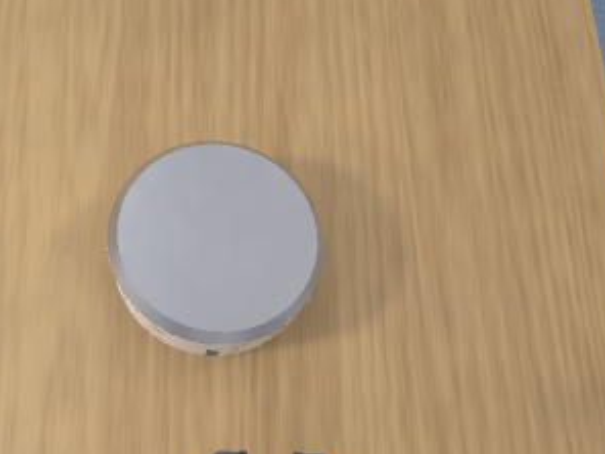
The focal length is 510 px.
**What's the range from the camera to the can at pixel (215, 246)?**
19.6cm

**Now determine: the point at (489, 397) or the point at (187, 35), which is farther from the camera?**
the point at (187, 35)

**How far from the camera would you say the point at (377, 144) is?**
27.6cm

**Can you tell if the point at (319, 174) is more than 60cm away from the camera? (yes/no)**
no

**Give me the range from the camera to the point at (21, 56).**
24.7cm

